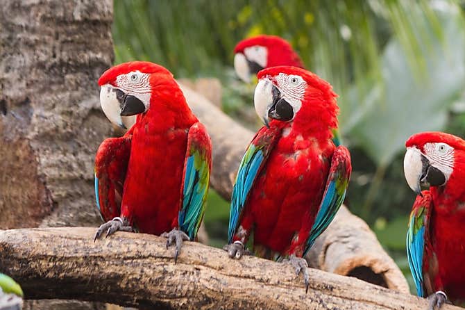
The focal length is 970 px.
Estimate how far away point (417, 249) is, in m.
1.56
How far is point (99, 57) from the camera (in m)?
1.74
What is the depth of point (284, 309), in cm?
145.9
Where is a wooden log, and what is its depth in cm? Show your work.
Pixel: (341, 231)
Edge pixels: (181, 87), (408, 291)
Span in pixels = sqrt((408 - 181)^2 + (291 - 87)^2) = 305 px
True span: about 58.0 cm
Depth = focal length * true span / span in pixels = 970 * 58.0 / 305 = 184.5 cm
